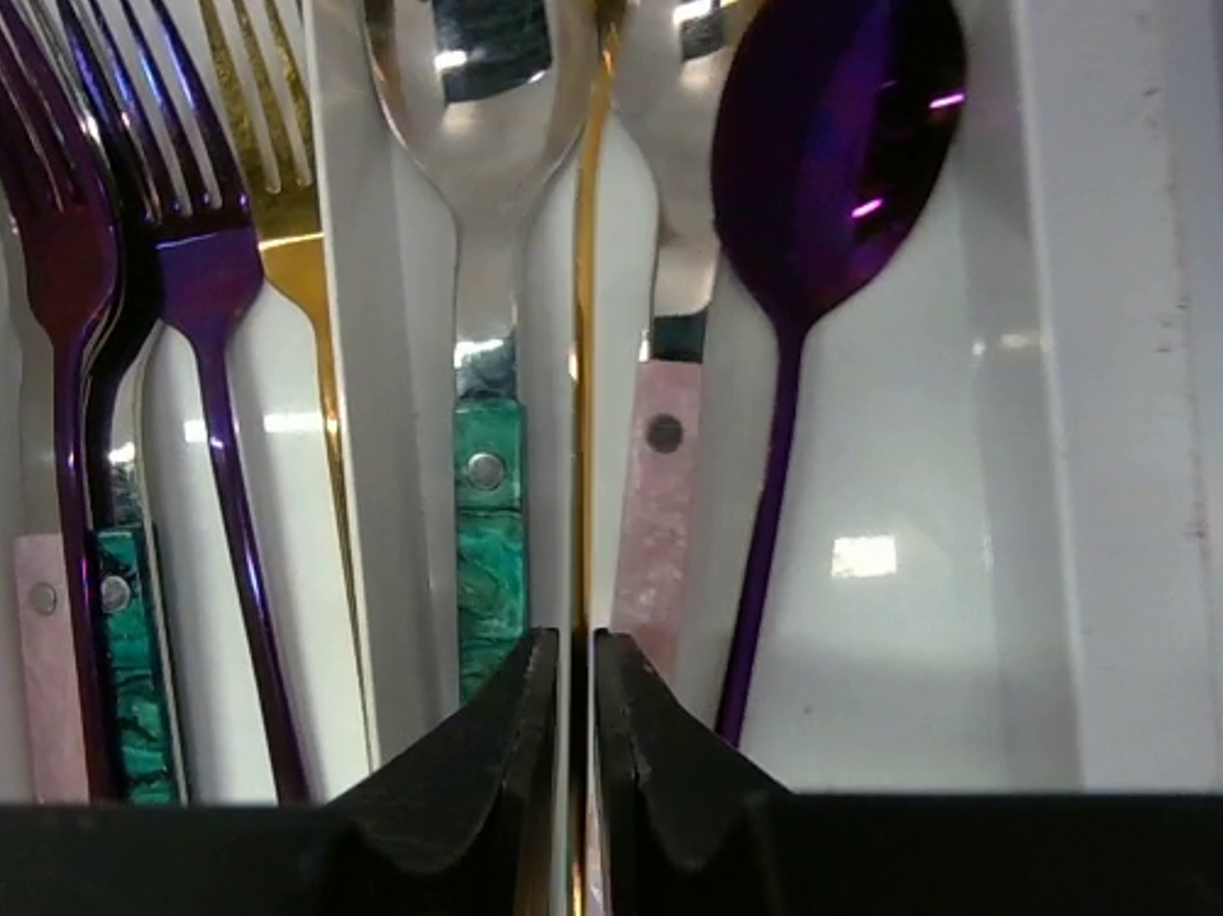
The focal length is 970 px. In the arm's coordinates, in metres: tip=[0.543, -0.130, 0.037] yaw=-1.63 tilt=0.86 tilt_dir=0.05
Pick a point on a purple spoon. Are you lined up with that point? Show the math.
Purple spoon: pixel (843, 94)
Spot straight below the gripper: (589, 636)
Gap right in the image: about 0.042 m
Gap up in the image: about 0.085 m
Image right, in the arm's axes = (cos(yaw), sin(yaw)) = (cos(-1.63), sin(-1.63)) = (-0.059, -0.998)
Image up, in the arm's axes = (-sin(yaw), cos(yaw)) = (0.998, -0.059)
Move = gap right * image right + gap up * image up = 0.042 * (-0.059, -0.998) + 0.085 * (0.998, -0.059) = (0.082, -0.047) m
Target = tip + move = (0.543, -0.130) + (0.082, -0.047) = (0.625, -0.177) m
Length of the move = sqrt(0.082^2 + (-0.047)^2) = 0.095 m
Lined up (within 0.02 m)? 0.095 >= 0.02, so no
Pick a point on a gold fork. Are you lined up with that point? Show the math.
Gold fork: pixel (284, 208)
Spot straight below the gripper: (589, 636)
Gap right in the image: about -0.055 m
Gap up in the image: about 0.078 m
Image right, in the arm's axes = (cos(yaw), sin(yaw)) = (cos(-1.63), sin(-1.63)) = (-0.059, -0.998)
Image up, in the arm's axes = (-sin(yaw), cos(yaw)) = (0.998, -0.059)
Move = gap right * image right + gap up * image up = -0.055 * (-0.059, -0.998) + 0.078 * (0.998, -0.059) = (0.081, 0.050) m
Target = tip + move = (0.543, -0.130) + (0.081, 0.050) = (0.624, -0.080) m
Length of the move = sqrt(0.081^2 + 0.050^2) = 0.095 m
Lined up (within 0.02 m)? 0.095 >= 0.02, so no
